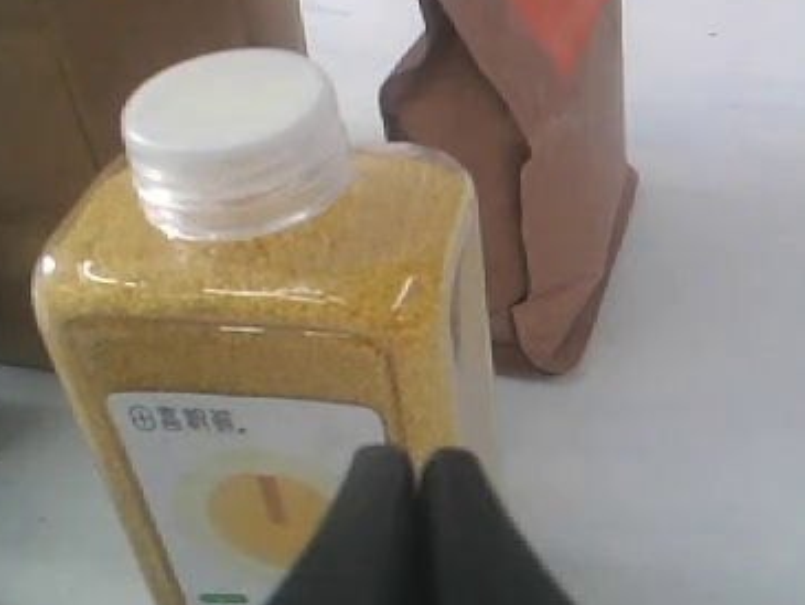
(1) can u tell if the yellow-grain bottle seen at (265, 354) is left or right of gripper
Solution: left
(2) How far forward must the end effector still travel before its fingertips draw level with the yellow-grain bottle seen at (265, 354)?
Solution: approx. 8.0 centimeters
